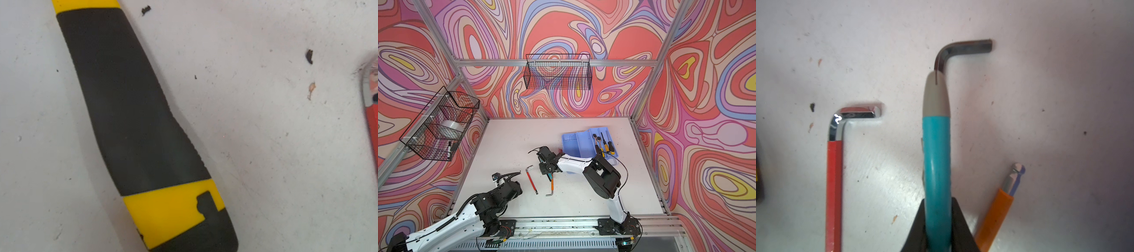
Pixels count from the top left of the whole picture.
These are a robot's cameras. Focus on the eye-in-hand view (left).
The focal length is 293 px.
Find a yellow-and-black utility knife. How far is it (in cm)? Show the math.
Location: (141, 120)
Opposite edges: (94, 133), (165, 98)
Span in the image = sqrt((165 - 94)**2 + (133 - 98)**2) = 79 px
True span ~ 3.5 cm
Depth = focal length * true span / span in the image = 293 * 3.5 / 79 = 13.0 cm
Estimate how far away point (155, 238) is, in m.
0.121
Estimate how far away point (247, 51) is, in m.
0.167
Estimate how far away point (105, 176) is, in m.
0.139
